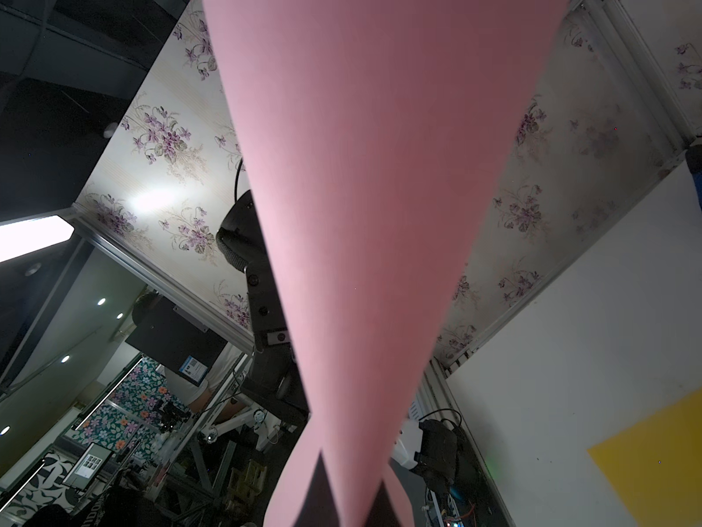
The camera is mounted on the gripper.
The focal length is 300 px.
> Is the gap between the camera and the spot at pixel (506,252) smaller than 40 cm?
no
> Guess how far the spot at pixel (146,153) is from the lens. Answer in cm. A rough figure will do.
Its depth is about 63 cm.
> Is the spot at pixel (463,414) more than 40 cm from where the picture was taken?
yes
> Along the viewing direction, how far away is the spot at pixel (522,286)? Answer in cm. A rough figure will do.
Approximately 79 cm.
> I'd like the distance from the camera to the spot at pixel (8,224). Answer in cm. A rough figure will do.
49 cm.
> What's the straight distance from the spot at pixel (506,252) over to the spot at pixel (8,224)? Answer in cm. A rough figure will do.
~102 cm
